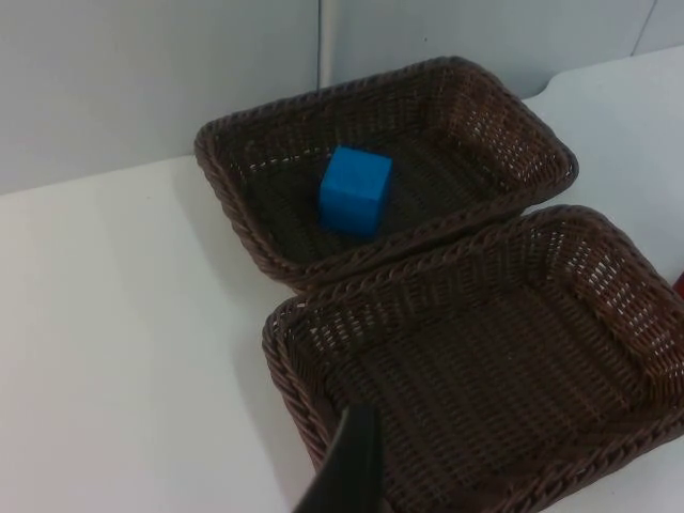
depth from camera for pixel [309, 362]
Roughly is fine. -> 472 millimeters
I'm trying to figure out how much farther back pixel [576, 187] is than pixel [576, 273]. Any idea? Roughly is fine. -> 105 millimeters
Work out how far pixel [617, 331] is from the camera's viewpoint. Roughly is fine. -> 518 millimeters
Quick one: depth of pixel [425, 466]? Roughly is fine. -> 445 millimeters
